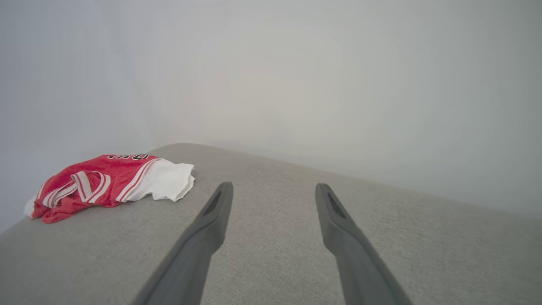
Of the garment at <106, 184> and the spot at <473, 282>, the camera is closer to the spot at <473, 282>.
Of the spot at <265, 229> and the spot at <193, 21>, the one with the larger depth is the spot at <193, 21>.
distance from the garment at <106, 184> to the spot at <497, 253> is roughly 23.4 inches
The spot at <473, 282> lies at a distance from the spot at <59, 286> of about 19.2 inches.
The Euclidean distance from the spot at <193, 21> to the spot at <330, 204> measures 23.8 inches.
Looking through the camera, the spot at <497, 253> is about 9.2 inches away.
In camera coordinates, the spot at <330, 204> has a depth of 3.7 inches.
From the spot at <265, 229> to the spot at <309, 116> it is 12.3 inches.
